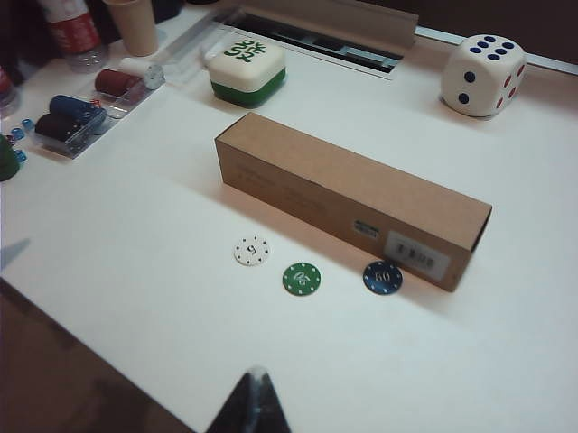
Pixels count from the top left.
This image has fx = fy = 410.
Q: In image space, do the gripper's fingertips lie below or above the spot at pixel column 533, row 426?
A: above
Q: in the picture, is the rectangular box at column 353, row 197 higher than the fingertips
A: yes
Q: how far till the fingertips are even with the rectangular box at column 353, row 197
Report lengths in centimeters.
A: 29
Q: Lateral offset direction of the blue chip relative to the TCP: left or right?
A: right
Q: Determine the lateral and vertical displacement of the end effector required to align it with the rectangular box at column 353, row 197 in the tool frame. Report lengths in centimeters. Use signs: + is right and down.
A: [6, 11]
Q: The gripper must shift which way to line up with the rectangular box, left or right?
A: right
